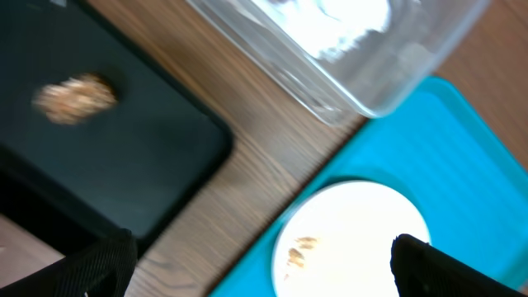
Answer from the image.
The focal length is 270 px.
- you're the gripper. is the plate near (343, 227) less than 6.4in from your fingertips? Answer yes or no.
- No
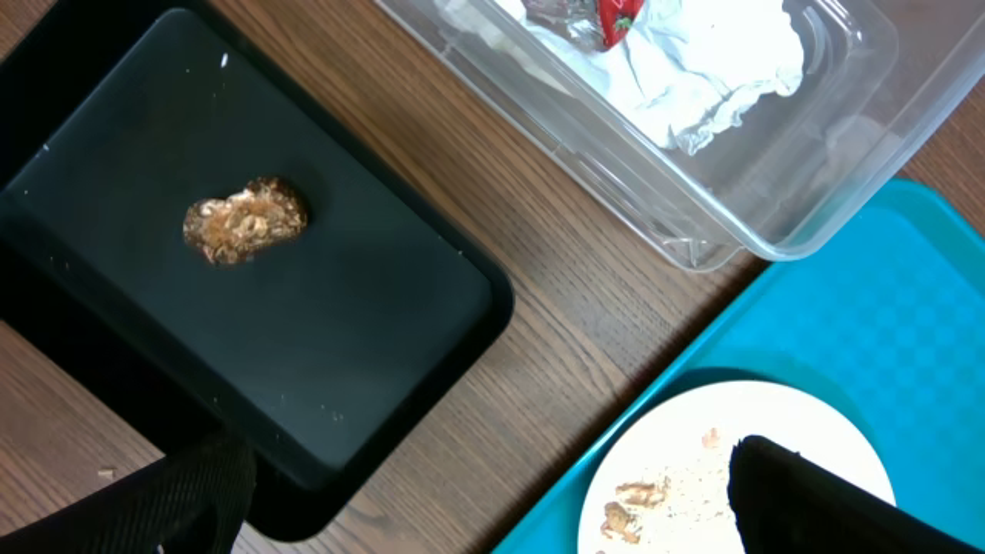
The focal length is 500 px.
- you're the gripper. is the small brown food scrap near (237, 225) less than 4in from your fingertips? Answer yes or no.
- No
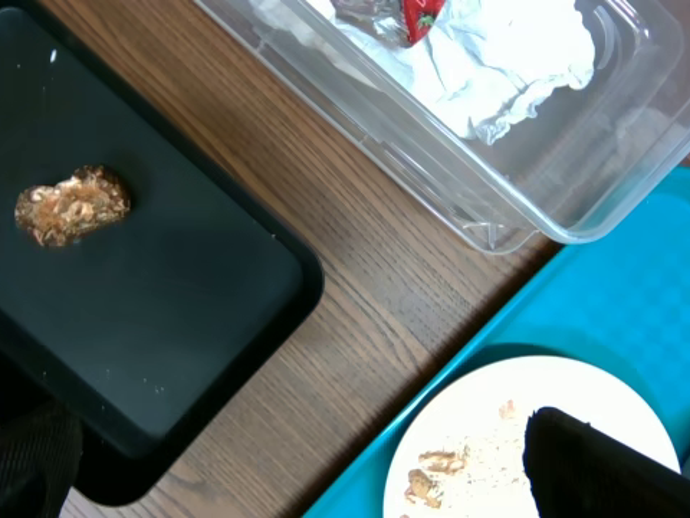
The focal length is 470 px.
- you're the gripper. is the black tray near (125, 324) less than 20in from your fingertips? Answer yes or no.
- Yes
